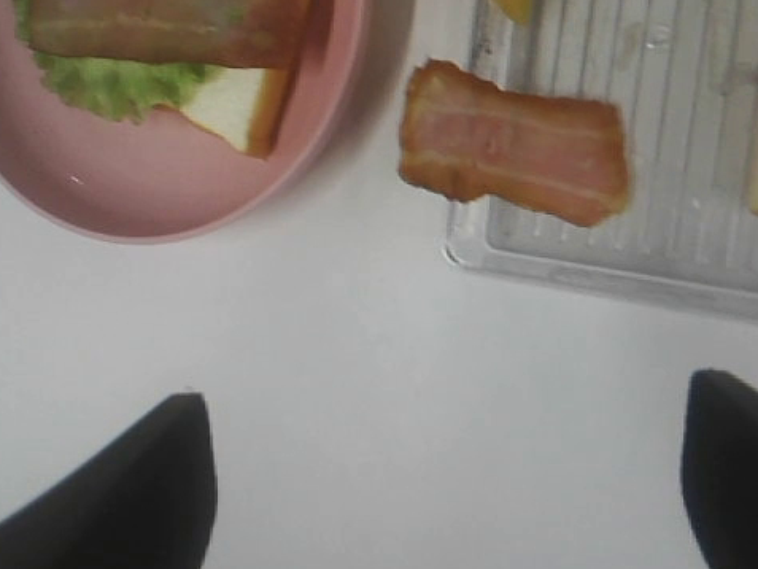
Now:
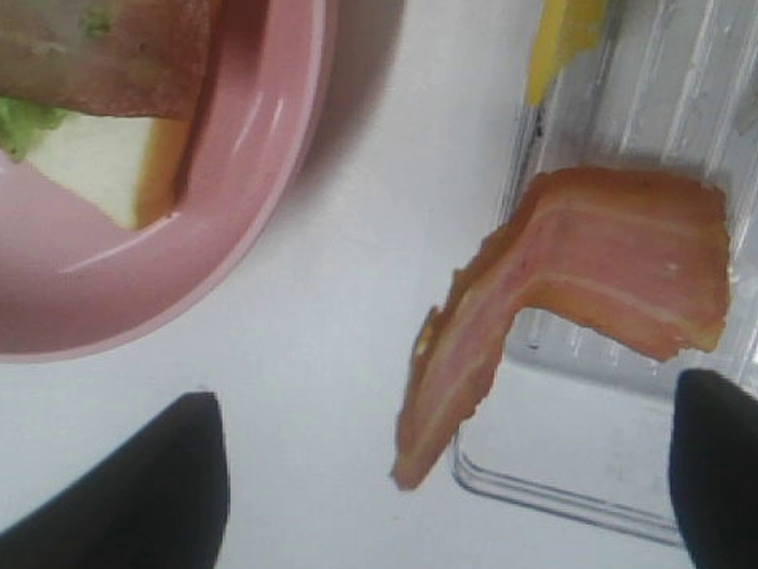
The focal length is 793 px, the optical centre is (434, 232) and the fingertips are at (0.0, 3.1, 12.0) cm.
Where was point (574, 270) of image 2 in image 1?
[527, 170]
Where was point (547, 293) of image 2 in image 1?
[511, 186]
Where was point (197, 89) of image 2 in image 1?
[291, 56]
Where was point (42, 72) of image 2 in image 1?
[202, 44]
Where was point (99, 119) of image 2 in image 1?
[231, 76]
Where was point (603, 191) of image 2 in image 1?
[539, 111]
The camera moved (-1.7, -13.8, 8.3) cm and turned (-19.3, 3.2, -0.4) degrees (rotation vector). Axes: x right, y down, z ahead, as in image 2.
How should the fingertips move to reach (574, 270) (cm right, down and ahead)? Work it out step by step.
Match in image 1: (527, 170)
Lens distortion: small
With the camera's turn undone = (527, 170) rotated by (19.3, -3.2, 0.4) degrees = (490, -116)
Parallax in y = -116 − 270 = -386 px
Pixels from centre = -116 − 232 = -348 px
Depth = (focal length × move down − pixels from centre × move ahead) / parallax = (793 × (-13.8) − (-348) × 8.3) / (-386) = (-10943.4 − (-2888.4)) / (-386) = -8055 / (-386) = 20.9 cm
Right of the camera = (x − centre x) × depth / focal length = (574 − 434) × 20.9 / 793 = 3.7 cm
Down from the camera = (y − centre y) × depth / focal length = (270 − 232) × 20.9 / 793 = 1.0 cm
From the fingertips = (right, down, depth) − fingertips = (3.7, 1.0, 20.9) − (0.0, 3.1, 12.0) = (3.7, -2.1, 8.9) cm
Would closing now pinch that exact spot? no
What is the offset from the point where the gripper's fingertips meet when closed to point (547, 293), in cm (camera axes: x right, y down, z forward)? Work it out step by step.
Match in image 1: (511, 186)
Lens distortion: small
With the camera's turn undone = (511, 186) rotated by (19.3, -3.2, 0.4) degrees = (472, -97)
Parallax in y = -97 − 293 = -390 px
Pixels from centre = -97 − 232 = -329 px
Depth = (focal length × move down − pixels from centre × move ahead) / parallax = (793 × (-13.8) − (-329) × 8.3) / (-390) = (-10943.4 − (-2730.7)) / (-390) = -8212.7 / (-390) = 21.1 cm
Right of the camera = (x − centre x) × depth / focal length = (547 − 434) × 21.1 / 793 = 3.0 cm
Down from the camera = (y − centre y) × depth / focal length = (293 − 232) × 21.1 / 793 = 1.6 cm
From the fingertips = (right, down, depth) − fingertips = (3.0, 1.6, 21.1) − (0.0, 3.1, 12.0) = (3.0, -1.5, 9.1) cm
Would closing now pinch that exact spot? no
